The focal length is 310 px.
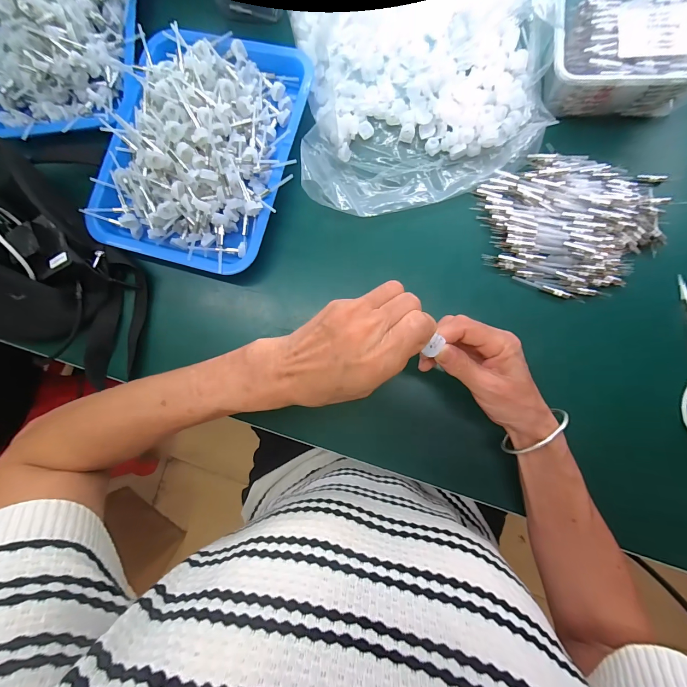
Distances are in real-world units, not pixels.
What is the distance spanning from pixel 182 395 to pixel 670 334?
1.554 feet

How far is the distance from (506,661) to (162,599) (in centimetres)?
21.4

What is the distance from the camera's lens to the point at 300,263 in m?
0.38

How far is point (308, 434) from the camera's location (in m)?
0.36

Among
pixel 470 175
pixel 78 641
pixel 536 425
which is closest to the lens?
pixel 78 641

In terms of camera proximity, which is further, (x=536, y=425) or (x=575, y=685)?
(x=536, y=425)

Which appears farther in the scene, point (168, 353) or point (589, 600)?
point (168, 353)

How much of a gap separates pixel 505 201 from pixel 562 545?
34.3 cm

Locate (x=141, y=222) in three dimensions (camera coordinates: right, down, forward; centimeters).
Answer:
(-24.8, -14.9, 38.4)

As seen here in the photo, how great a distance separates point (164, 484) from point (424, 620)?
1.21 meters

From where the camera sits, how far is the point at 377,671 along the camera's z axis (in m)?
0.17

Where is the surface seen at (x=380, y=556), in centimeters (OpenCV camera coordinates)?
(2.7, 15.5, 22.7)

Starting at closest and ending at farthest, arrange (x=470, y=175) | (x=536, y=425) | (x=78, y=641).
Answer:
(x=78, y=641), (x=536, y=425), (x=470, y=175)

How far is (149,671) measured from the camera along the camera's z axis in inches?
6.28

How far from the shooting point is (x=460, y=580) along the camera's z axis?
21.5cm

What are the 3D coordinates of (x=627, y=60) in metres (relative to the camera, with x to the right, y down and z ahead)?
(0.274, -0.273, 0.302)

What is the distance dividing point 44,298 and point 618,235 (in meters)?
0.65

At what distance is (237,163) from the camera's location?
35.5 cm

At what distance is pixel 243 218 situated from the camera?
0.37m

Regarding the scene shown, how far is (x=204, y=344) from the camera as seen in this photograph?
38.2cm

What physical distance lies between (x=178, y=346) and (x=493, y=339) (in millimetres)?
347

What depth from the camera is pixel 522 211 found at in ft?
1.10

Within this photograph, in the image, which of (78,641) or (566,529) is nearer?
(78,641)
